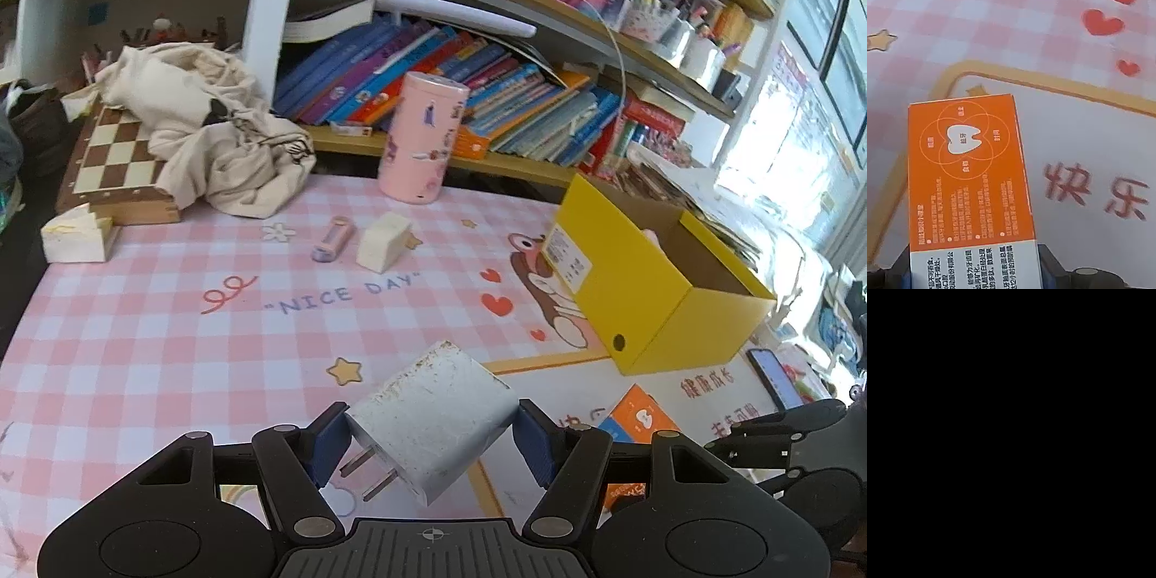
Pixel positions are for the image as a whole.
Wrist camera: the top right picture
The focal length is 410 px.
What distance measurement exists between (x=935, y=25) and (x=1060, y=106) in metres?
0.123

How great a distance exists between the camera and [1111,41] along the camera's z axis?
30.7 centimetres

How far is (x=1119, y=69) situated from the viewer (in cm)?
29.1

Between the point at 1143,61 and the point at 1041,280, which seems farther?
the point at 1143,61

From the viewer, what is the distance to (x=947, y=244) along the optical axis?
4.38 inches

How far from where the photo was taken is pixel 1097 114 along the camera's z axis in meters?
0.267

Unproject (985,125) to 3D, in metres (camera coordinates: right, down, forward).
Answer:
(-0.008, -0.006, 0.130)

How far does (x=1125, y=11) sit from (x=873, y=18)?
214 mm

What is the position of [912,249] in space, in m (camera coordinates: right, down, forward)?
(-0.028, 0.030, 0.110)

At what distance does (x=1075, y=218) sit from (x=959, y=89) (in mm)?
118

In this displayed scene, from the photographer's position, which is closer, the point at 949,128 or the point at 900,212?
the point at 949,128

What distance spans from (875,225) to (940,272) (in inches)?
5.10

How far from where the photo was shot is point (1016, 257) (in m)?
0.110

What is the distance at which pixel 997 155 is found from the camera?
125 millimetres

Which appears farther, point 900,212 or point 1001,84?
point 1001,84

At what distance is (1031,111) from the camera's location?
268 mm

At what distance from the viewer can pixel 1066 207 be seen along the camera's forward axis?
23.1 centimetres
